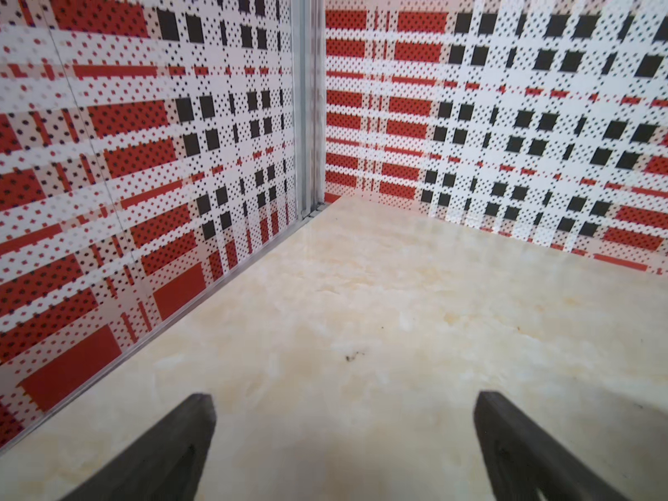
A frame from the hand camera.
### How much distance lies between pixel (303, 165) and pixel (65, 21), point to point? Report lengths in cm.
37

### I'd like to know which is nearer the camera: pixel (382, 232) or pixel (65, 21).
pixel (65, 21)

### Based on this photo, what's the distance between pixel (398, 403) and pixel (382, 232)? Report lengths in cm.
27

